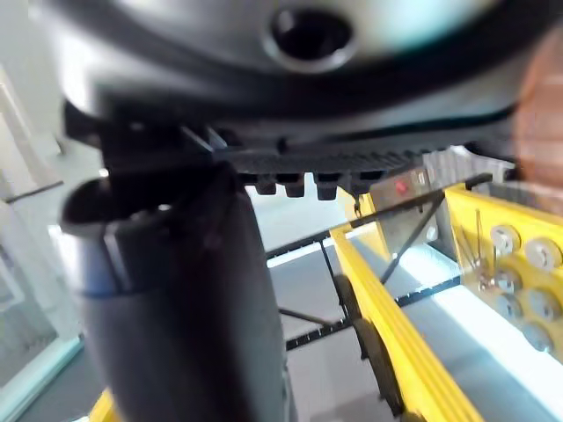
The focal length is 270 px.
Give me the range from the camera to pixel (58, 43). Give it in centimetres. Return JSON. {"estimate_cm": 4.6}
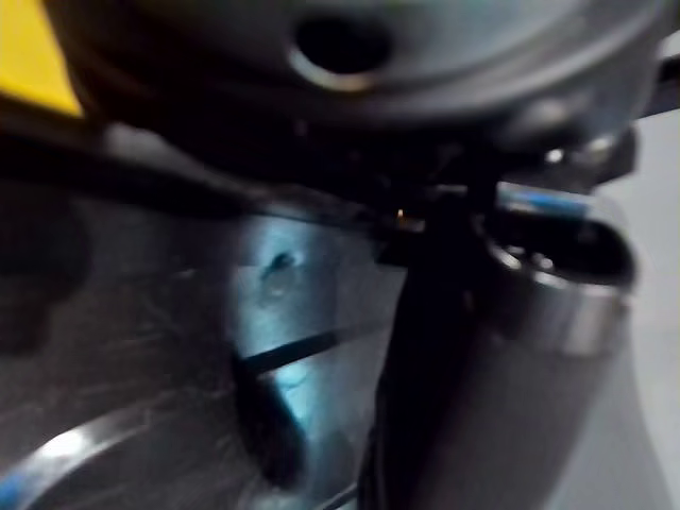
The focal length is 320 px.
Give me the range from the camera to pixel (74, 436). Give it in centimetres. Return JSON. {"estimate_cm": 7.5}
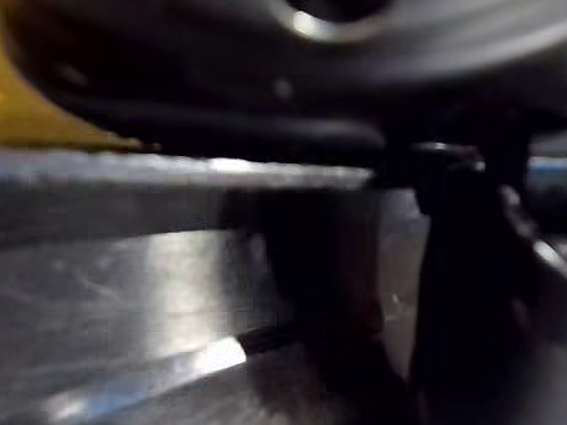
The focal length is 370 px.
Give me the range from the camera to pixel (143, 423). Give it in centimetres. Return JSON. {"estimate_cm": 8.1}
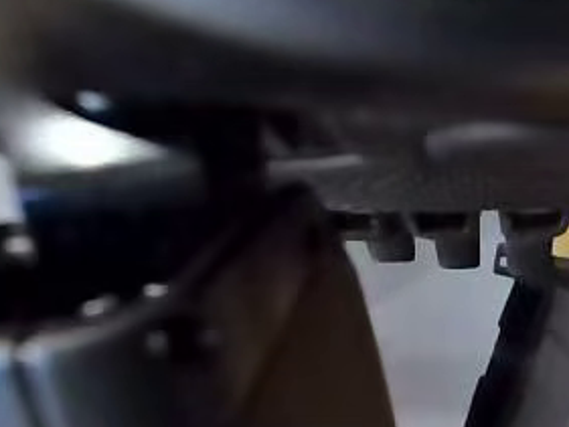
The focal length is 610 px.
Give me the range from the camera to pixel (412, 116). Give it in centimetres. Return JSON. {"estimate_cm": 5.5}
